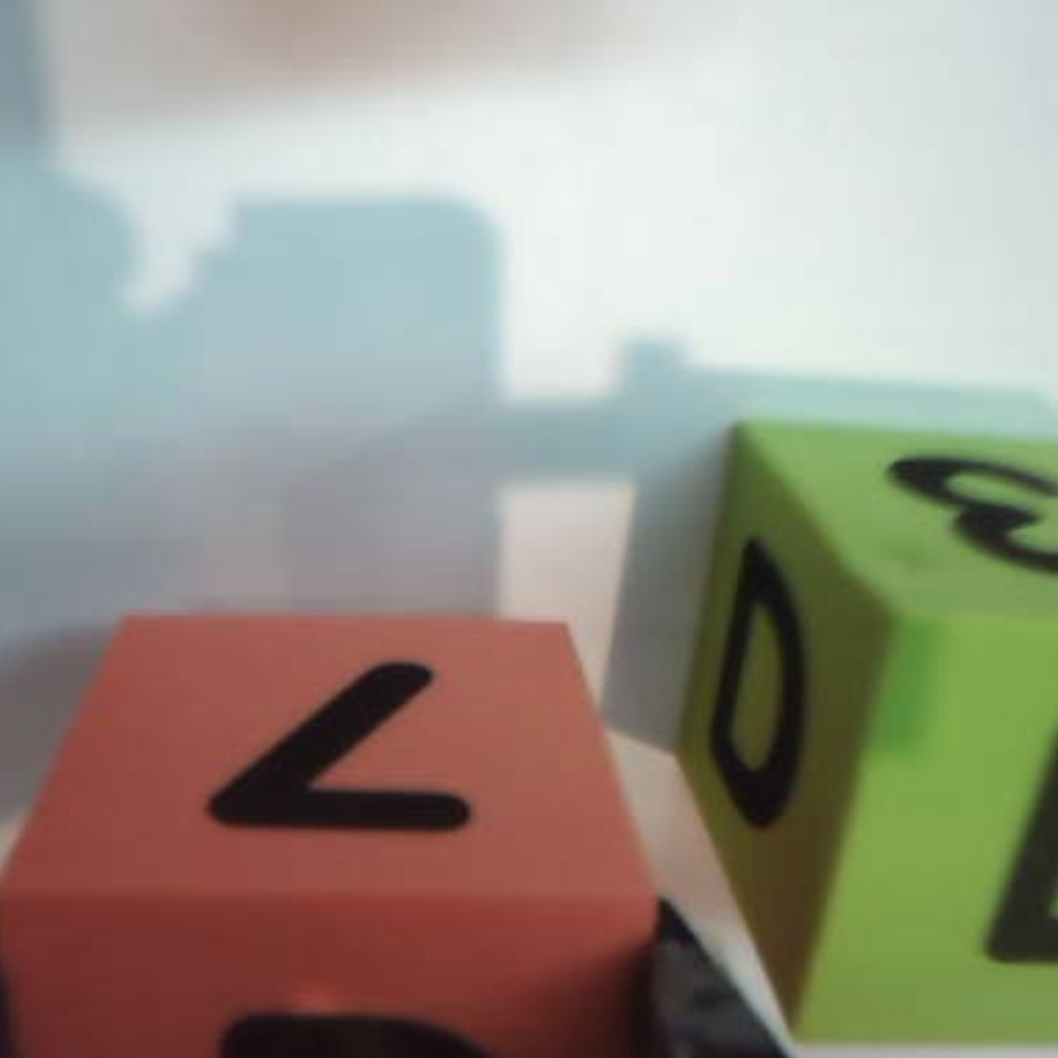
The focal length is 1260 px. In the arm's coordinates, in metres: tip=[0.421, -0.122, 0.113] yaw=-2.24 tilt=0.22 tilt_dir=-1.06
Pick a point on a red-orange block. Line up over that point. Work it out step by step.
Red-orange block: pixel (329, 861)
Spot straight below the gripper: (326, 947)
Error right in the image ~ 0.001 m
Error up in the image ~ 0.008 m
Image right, in the arm's axes = (cos(yaw), sin(yaw)) = (cos(-2.24), sin(-2.24)) = (-0.620, -0.784)
Image up, in the arm's axes = (-sin(yaw), cos(yaw)) = (0.784, -0.620)
Move = error right * image right + error up * image up = 0.001 * (-0.620, -0.784) + 0.008 * (0.784, -0.620) = (0.006, -0.006) m
Goal = tip + move = (0.421, -0.122) + (0.006, -0.006) = (0.427, -0.128) m
Distance to move = sqrt(0.006**2 + (-0.006)**2) = 0.008 m
Lined up before the move (within 0.02 m)? 0.008 < 0.02, so yes
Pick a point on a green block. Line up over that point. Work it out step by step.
Green block: pixel (998, 736)
Spot straight below the gripper: (326, 947)
Error right in the image ~ 0.063 m
Error up in the image ~ 0.004 m
Image right, in the arm's axes = (cos(yaw), sin(yaw)) = (cos(-2.24), sin(-2.24)) = (-0.620, -0.784)
Image up, in the arm's axes = (-sin(yaw), cos(yaw)) = (0.784, -0.620)
Move = error right * image right + error up * image up = 0.063 * (-0.620, -0.784) + 0.004 * (0.784, -0.620) = (-0.036, -0.052) m
Goal = tip + move = (0.421, -0.122) + (-0.036, -0.052) = (0.385, -0.174) m
Distance to move = sqrt((-0.036)**2 + (-0.052)**2) = 0.063 m
Lined up before the move (within 0.02 m)? 0.063 >= 0.02, so no
